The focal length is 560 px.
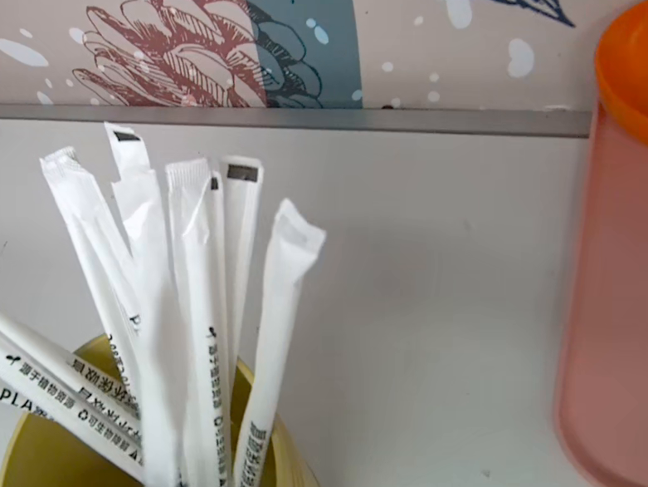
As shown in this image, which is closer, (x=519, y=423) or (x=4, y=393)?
(x=4, y=393)

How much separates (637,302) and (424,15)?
223 mm

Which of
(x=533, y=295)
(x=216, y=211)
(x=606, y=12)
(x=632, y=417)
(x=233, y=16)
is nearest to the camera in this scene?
(x=216, y=211)

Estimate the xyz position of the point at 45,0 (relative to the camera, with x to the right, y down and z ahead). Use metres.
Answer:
(-0.270, -0.223, 0.486)

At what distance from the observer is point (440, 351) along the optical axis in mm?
373

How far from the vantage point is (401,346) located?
1.238ft

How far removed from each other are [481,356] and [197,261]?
0.784ft

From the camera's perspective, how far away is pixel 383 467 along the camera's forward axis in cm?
34.4

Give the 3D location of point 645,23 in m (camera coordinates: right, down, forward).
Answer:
(0.187, -0.128, 0.405)

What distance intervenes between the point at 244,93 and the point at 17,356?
38.1 cm

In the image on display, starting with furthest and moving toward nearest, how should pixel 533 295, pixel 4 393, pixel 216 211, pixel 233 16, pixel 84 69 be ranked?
pixel 84 69 → pixel 233 16 → pixel 533 295 → pixel 4 393 → pixel 216 211

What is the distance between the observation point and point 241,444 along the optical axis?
0.199 metres

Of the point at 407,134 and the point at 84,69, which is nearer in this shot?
the point at 407,134

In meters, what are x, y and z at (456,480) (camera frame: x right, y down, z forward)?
(0.063, 0.116, 0.337)

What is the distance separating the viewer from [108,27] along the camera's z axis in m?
0.500

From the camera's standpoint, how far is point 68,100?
23.15 inches

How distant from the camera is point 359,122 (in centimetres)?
48.6

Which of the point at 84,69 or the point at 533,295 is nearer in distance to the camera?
the point at 533,295

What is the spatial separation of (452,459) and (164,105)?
39.9cm

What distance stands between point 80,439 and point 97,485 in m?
0.048

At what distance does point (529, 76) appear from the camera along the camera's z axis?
1.523ft

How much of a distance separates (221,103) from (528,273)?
0.301m

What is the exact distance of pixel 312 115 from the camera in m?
0.507
